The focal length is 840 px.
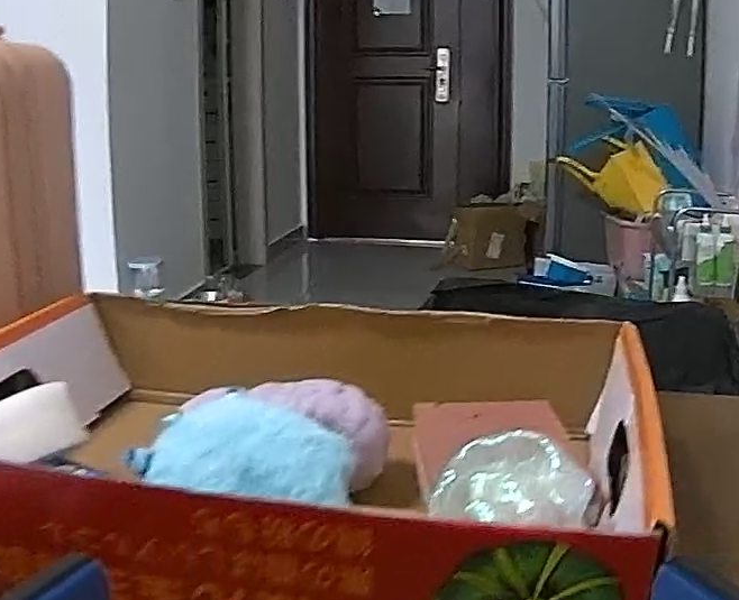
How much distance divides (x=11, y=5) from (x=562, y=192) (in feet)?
6.811

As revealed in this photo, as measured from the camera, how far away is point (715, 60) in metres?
2.536

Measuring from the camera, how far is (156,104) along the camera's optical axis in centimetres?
307.9

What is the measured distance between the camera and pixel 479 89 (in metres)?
4.613

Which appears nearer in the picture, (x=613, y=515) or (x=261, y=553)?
(x=261, y=553)

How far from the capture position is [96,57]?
104.15 inches

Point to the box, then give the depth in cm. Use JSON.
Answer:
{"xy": [270, 568], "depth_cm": 25.6}

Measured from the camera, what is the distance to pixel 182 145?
3327 millimetres

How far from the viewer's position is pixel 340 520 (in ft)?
0.801

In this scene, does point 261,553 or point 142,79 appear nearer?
point 261,553

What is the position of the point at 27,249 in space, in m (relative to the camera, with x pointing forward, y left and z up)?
(0.514, 0.223, 0.036)

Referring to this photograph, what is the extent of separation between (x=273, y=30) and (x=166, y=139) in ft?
4.397

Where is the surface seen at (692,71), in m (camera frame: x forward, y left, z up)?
(2.728, -1.130, 0.825)

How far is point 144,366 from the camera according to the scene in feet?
1.676

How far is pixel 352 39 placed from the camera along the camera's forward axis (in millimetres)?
4662

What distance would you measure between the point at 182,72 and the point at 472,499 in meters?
3.248

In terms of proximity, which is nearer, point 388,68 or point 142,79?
point 142,79

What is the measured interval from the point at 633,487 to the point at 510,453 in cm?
4.8
